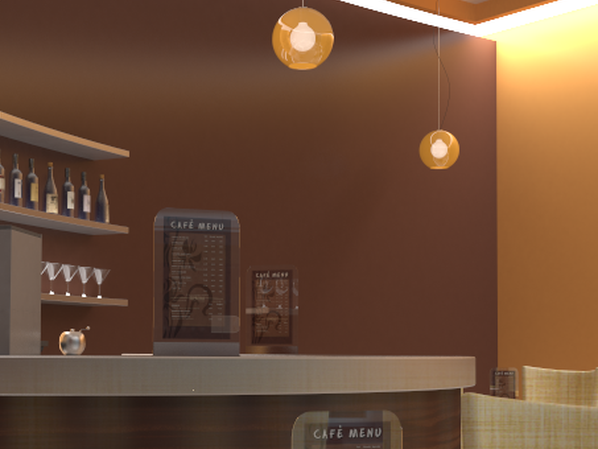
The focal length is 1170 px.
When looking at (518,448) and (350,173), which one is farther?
(350,173)

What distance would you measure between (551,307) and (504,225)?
2.81 ft

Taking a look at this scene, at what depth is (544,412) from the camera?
286cm

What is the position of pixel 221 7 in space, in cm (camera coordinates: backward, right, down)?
(-812, -54, -148)

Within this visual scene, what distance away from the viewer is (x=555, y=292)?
31.5 ft

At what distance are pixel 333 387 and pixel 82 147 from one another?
3.65m

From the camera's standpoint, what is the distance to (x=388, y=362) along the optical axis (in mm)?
3360

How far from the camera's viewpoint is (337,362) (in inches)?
127

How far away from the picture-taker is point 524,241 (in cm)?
989

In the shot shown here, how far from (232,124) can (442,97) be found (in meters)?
2.38

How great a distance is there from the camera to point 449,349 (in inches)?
380

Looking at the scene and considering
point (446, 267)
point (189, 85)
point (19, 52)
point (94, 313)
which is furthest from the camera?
point (446, 267)

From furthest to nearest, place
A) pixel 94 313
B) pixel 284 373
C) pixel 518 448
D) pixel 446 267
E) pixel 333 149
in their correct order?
pixel 446 267
pixel 333 149
pixel 94 313
pixel 284 373
pixel 518 448

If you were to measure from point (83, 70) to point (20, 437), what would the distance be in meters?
4.26

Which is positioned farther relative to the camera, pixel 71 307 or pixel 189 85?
pixel 189 85

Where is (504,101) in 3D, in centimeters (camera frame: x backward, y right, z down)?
(-1018, 175, -105)

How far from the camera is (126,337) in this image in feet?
23.3

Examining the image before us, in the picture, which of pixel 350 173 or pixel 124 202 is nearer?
pixel 124 202

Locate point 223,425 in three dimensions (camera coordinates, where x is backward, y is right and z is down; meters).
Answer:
(-3.06, -0.20, 0.53)

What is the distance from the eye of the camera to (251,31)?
8360 millimetres

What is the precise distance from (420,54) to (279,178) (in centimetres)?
196

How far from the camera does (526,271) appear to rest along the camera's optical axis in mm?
9852

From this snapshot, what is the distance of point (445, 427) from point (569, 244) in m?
6.03
